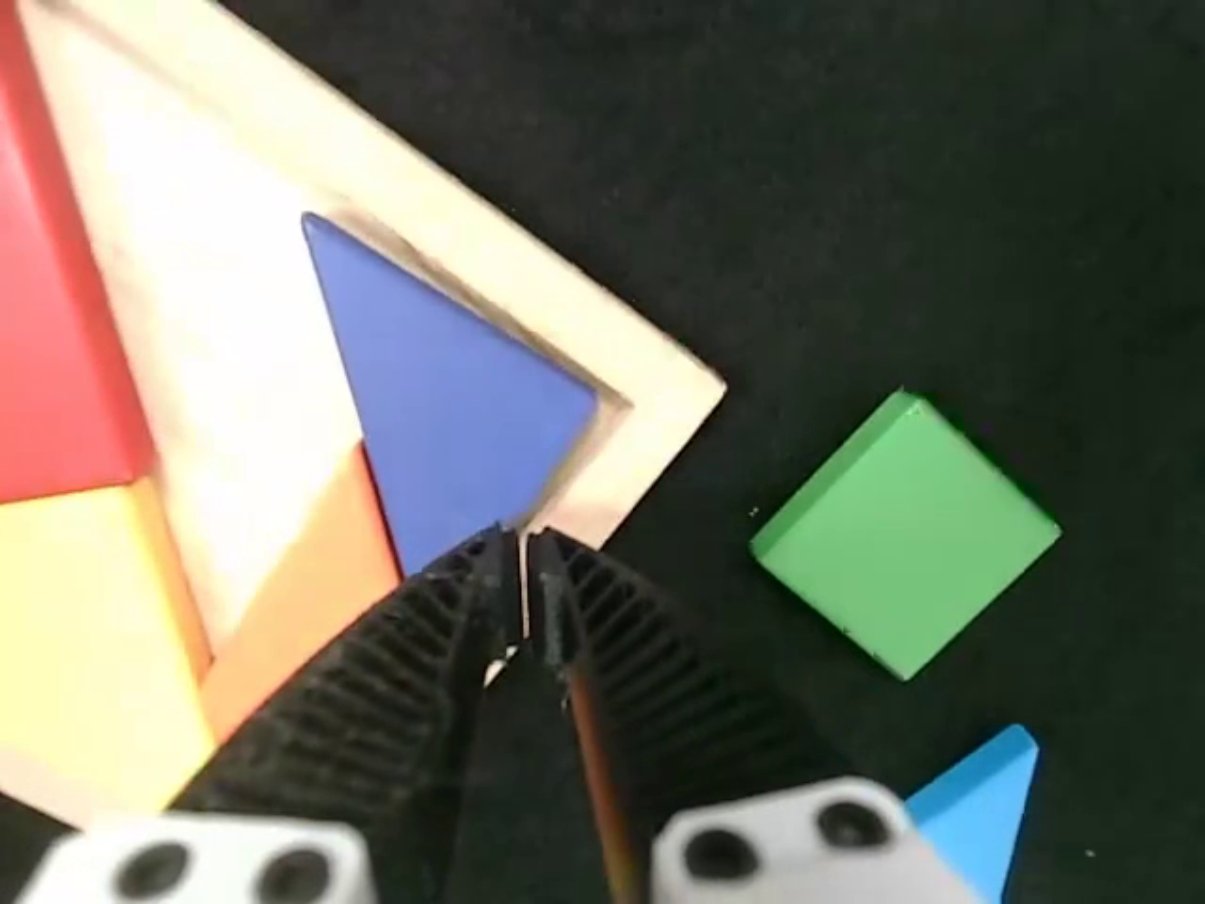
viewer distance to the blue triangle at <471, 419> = 12.7 cm
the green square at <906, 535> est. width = 3.5 cm
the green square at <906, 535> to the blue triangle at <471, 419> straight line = 7.1 cm
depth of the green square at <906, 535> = 13.6 cm
